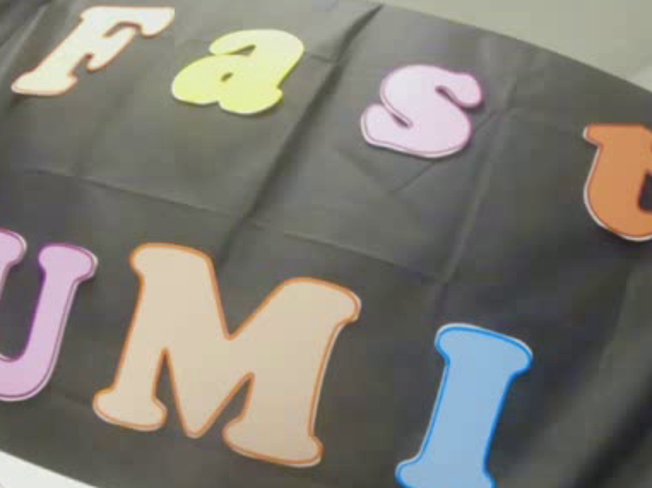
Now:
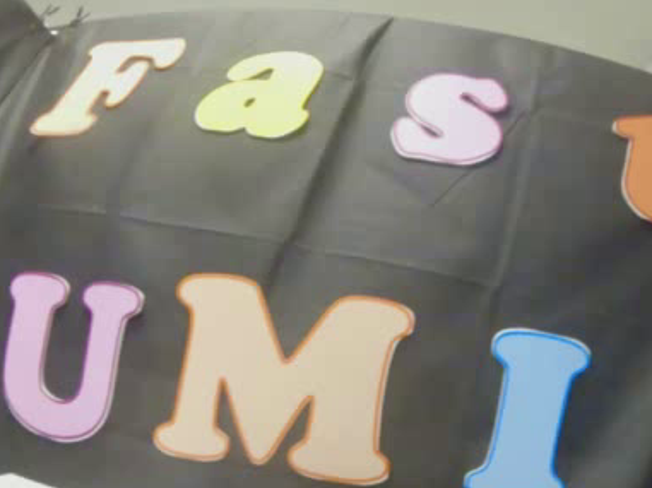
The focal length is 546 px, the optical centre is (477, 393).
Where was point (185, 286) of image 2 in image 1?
[139, 255]
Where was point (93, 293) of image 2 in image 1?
[48, 254]
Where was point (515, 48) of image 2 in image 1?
[499, 46]
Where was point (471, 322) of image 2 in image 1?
[417, 314]
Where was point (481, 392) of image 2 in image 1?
[420, 385]
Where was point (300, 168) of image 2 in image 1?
[267, 147]
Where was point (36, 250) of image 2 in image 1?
[0, 207]
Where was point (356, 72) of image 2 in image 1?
[337, 56]
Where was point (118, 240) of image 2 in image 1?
[80, 203]
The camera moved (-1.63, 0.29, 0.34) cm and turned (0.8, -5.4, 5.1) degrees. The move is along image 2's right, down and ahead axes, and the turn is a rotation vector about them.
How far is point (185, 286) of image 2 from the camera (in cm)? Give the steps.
Match in image 1: (139, 255)
Lens distortion: too large to triangulate
Depth ≈ 75.4 cm
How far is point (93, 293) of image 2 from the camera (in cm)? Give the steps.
Match in image 1: (48, 254)
Lens distortion: too large to triangulate
Depth ≈ 72.6 cm
